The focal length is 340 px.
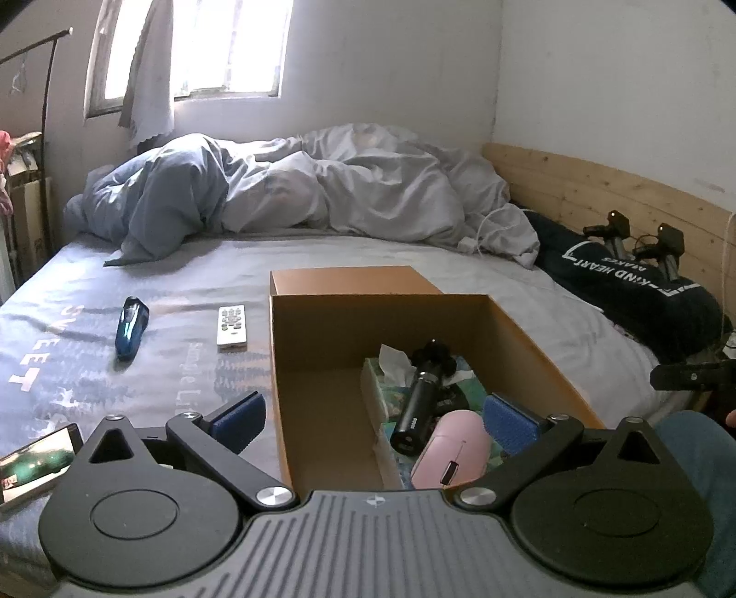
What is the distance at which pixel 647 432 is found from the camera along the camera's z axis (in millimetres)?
72

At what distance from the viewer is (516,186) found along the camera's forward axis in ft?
4.57

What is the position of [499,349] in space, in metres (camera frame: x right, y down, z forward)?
(0.155, 0.044, 0.418)

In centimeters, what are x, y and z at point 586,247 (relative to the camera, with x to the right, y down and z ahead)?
(64.1, -20.8, 90.4)

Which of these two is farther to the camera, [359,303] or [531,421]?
[359,303]

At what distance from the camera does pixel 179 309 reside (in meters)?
0.53

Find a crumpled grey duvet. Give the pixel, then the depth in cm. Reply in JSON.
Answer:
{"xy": [299, 183], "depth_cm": 94.4}

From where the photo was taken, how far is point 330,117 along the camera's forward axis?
4.204 feet

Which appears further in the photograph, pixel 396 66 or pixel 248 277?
pixel 396 66

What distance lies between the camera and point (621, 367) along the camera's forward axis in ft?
1.70

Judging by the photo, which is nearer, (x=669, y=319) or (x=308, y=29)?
(x=669, y=319)

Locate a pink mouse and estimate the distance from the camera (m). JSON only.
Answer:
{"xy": [452, 448], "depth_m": 0.258}

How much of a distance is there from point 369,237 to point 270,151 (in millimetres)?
518

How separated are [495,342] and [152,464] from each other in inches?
16.40

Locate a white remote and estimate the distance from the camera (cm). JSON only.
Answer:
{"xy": [231, 326], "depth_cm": 48.7}

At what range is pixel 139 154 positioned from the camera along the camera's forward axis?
0.98m

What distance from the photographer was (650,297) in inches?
23.46

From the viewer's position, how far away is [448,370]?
0.38 meters

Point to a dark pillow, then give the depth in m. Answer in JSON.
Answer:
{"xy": [635, 285], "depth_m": 0.647}

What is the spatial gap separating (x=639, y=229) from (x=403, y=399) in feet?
3.47

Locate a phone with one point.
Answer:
(34, 460)

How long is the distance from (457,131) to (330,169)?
0.83m

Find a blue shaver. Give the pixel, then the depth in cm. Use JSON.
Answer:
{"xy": [131, 326], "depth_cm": 41.9}
